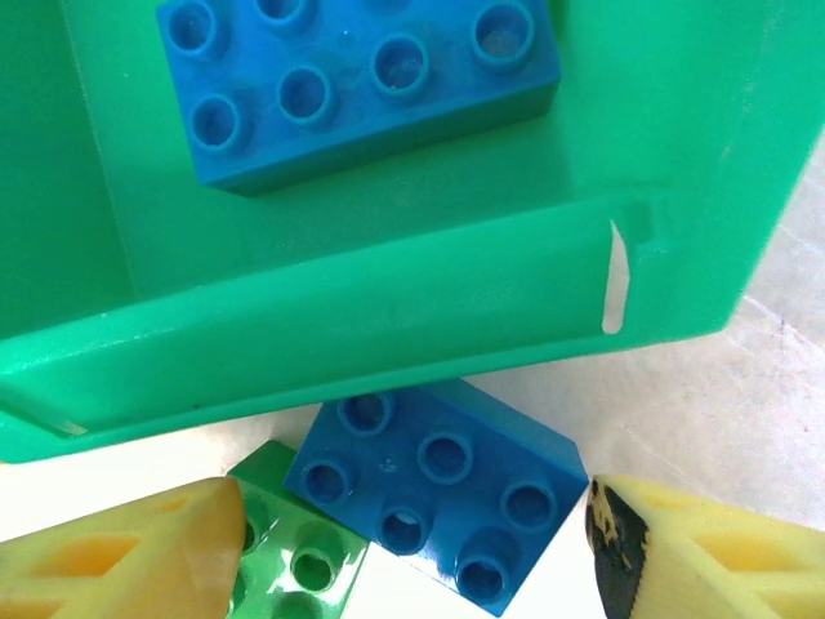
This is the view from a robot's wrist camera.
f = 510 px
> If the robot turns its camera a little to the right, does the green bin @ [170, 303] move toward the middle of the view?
no
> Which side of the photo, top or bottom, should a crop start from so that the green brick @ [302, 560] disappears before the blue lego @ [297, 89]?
bottom
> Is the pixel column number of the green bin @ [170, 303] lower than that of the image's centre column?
yes
